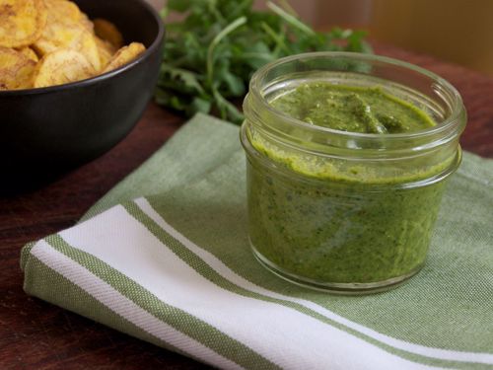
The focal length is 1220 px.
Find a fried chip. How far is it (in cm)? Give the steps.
Location: (68, 41)
Endpoints: (42, 34), (97, 49)
Size in the image = sqrt((97 - 42)**2 + (49 - 34)**2) = 57 px
Physical size ~ 2.1 cm
Depth = focal length * physical size / size in the image = 1220 * 2.1 / 57 = 44.9 cm
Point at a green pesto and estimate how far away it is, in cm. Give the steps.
Location: (338, 201)
Endpoints: (336, 87), (346, 282)
Size in the image = sqrt((346 - 336)**2 + (282 - 87)**2) = 195 px
Physical size ~ 6.3 cm
Depth = focal length * physical size / size in the image = 1220 * 6.3 / 195 = 39.4 cm
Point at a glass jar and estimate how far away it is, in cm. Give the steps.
Location: (347, 177)
Endpoints: (316, 287), (379, 56)
Size in the image = sqrt((379 - 316)**2 + (287 - 56)**2) = 239 px
Physical size ~ 7.7 cm
Depth = focal length * physical size / size in the image = 1220 * 7.7 / 239 = 39.3 cm
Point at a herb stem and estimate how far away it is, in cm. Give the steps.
Location: (217, 41)
Endpoints: (207, 80), (243, 16)
Size in the image = sqrt((243 - 207)**2 + (80 - 16)**2) = 73 px
Physical size ~ 3.4 cm
Depth = focal length * physical size / size in the image = 1220 * 3.4 / 73 = 56.8 cm
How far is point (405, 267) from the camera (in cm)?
40.1
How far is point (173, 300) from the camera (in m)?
0.38
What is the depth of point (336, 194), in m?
0.38
